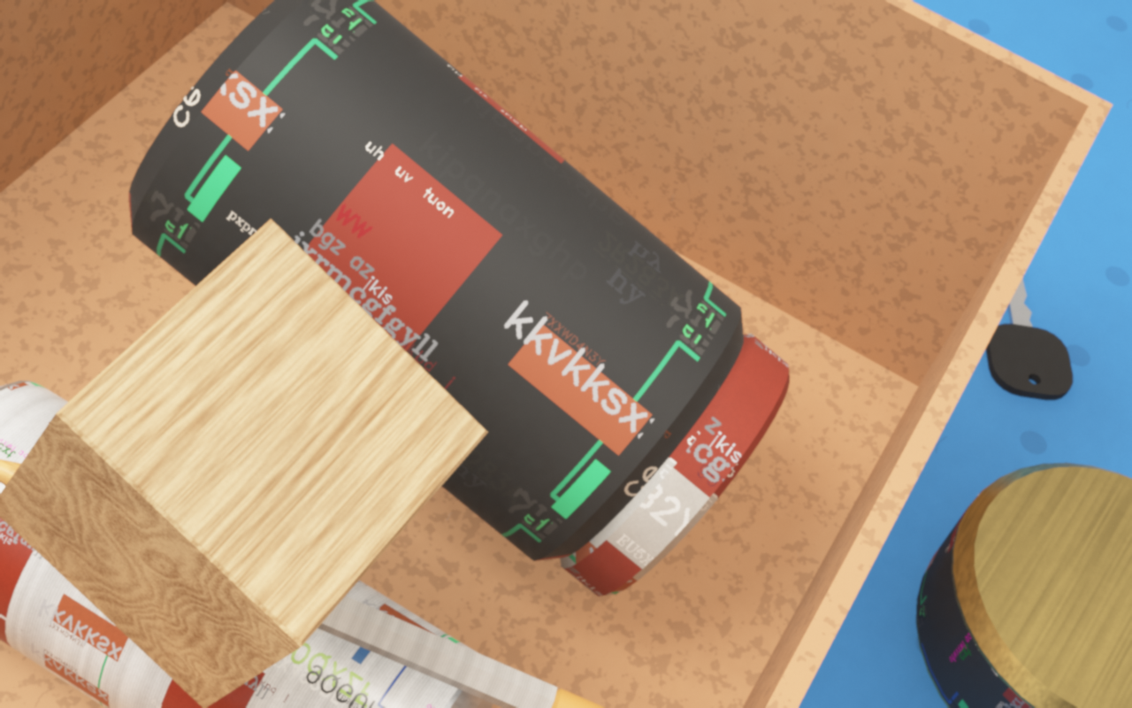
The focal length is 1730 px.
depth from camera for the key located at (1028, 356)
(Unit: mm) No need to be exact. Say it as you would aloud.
five hundred thirty-three millimetres
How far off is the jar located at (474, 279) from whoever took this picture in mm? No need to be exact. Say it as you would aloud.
three hundred eighty-eight millimetres
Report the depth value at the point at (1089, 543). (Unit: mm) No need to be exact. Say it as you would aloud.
four hundred fifty-one millimetres
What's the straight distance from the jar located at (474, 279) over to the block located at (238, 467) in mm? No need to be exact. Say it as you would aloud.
ninety-two millimetres
